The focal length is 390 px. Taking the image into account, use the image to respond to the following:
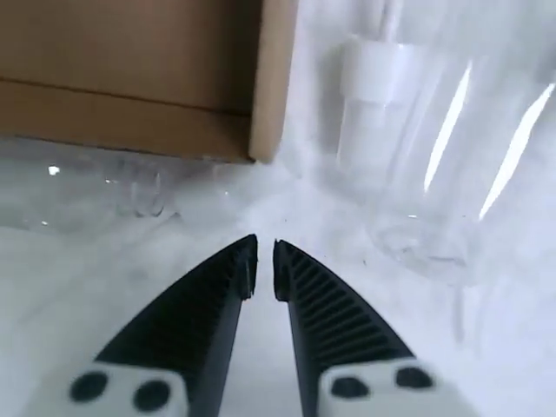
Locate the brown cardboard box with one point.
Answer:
(261, 77)

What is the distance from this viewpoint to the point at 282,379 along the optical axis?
19.2 centimetres

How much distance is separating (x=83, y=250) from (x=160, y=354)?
0.112 meters

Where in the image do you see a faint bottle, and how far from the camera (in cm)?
(131, 191), 16.6 cm

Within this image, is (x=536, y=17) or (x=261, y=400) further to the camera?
(x=261, y=400)

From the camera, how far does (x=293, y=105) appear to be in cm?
15.5

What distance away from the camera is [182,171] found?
16.3 cm

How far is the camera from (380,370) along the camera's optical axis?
81mm

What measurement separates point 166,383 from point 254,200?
98mm

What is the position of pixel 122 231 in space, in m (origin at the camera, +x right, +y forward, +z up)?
(-0.072, 0.173, -0.010)

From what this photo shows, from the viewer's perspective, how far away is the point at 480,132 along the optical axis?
0.514 feet

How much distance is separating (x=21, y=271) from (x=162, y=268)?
6.8 centimetres

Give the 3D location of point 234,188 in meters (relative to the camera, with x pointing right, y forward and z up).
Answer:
(-0.022, 0.164, 0.008)

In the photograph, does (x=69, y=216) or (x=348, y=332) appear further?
(x=69, y=216)

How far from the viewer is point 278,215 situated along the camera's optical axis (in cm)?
16.9

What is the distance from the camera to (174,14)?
142mm

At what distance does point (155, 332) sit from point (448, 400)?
64mm

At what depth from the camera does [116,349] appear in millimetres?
86

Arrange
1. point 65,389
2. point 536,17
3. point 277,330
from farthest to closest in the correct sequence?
point 277,330, point 536,17, point 65,389

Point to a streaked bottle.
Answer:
[433, 191]
